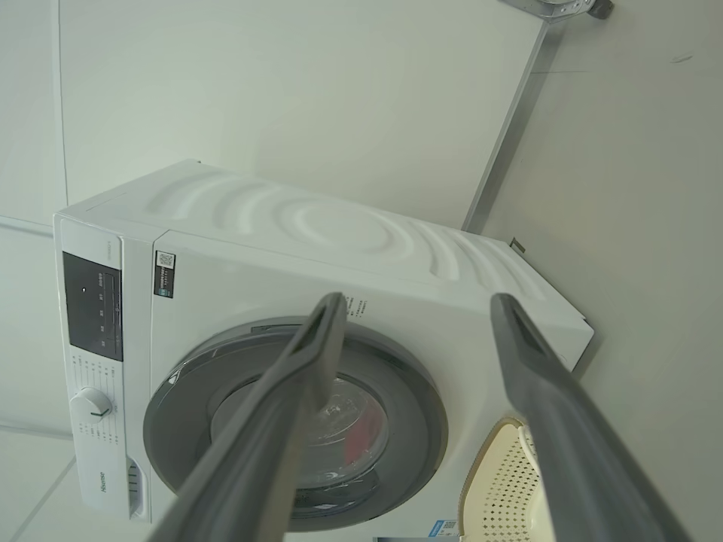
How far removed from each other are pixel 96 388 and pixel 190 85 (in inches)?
25.11

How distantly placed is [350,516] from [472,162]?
0.81 metres

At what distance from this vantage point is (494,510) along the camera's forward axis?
22.70 inches

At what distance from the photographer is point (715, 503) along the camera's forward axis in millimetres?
311

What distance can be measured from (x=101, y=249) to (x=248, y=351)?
0.20 meters

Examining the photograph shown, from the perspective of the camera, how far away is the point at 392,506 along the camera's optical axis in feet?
1.91

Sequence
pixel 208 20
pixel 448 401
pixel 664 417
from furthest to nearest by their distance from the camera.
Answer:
pixel 208 20 > pixel 448 401 > pixel 664 417

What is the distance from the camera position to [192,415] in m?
0.56

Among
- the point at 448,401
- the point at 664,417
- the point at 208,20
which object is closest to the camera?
the point at 664,417

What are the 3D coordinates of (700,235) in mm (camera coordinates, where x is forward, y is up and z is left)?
(419, 46, -425)

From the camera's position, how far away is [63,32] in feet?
2.69

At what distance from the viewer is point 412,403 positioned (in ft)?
1.74

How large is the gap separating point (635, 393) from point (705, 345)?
10.9 centimetres

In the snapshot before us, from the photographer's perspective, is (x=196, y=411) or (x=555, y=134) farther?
(x=555, y=134)

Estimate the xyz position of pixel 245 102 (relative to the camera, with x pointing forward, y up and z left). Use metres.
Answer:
(0.872, 0.368, 0.251)

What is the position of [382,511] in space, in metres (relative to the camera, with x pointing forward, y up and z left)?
(0.586, -0.401, -0.033)

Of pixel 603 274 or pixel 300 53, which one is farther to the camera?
pixel 300 53

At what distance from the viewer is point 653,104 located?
0.56 metres

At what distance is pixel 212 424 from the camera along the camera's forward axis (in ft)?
1.88

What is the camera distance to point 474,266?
0.67 metres

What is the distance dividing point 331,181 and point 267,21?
0.34 m

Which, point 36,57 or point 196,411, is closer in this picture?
point 196,411

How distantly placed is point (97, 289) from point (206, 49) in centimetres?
58.7
